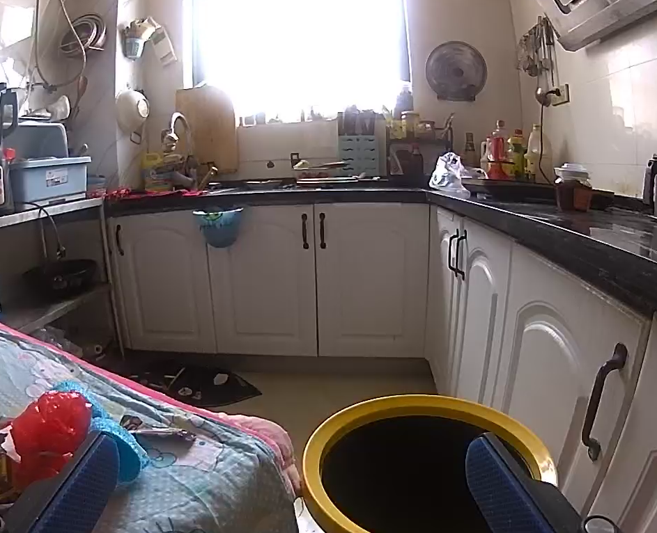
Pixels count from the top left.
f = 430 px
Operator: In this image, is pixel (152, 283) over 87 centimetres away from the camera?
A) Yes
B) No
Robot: A)
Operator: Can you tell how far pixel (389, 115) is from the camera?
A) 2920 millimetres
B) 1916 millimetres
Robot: B)
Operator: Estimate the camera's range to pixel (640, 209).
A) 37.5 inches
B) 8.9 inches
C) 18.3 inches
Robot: A)
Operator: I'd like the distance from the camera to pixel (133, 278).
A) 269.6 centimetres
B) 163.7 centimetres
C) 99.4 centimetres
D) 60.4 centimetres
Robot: B)
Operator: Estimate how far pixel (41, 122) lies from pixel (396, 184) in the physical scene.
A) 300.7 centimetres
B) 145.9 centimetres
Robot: B)
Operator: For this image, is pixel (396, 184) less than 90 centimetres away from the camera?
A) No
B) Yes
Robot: A)
